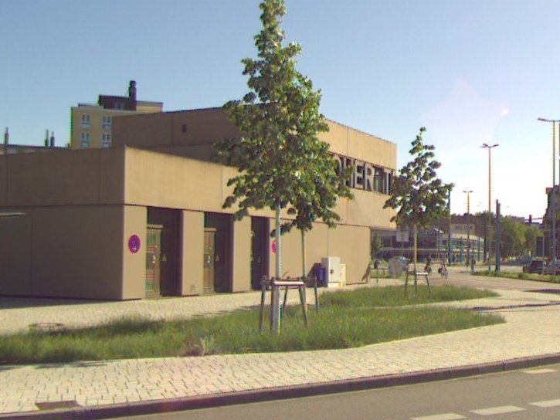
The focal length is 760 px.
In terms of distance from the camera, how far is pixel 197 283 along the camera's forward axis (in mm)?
27055

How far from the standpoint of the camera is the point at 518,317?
16.9m

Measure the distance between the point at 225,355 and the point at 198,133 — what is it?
78.4ft

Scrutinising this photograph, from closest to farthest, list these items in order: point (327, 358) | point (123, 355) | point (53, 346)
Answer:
1. point (327, 358)
2. point (123, 355)
3. point (53, 346)

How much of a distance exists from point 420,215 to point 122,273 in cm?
1004

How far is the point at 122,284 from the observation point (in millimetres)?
23874

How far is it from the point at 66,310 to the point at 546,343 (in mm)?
13025

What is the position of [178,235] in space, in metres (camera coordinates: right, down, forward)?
(-3.40, 0.85, 26.41)

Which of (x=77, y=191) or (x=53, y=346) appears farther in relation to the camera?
(x=77, y=191)

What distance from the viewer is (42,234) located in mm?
25389

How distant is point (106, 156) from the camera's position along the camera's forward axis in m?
24.2

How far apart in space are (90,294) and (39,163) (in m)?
4.63

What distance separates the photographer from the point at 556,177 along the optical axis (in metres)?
25.5

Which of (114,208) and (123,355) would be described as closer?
(123,355)

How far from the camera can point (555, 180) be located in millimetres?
25546

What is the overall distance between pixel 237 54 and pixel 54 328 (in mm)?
6118

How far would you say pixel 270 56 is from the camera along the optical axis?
14.0m

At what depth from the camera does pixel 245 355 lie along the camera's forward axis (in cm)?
1052

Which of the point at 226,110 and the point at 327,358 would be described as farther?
the point at 226,110

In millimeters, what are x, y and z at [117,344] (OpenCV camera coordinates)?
(-2529, 2054, 12307)

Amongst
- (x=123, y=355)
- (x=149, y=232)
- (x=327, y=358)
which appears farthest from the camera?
(x=149, y=232)

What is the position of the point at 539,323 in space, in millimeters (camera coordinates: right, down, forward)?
(5202, 2196, 14718)

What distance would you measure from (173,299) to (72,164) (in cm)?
549
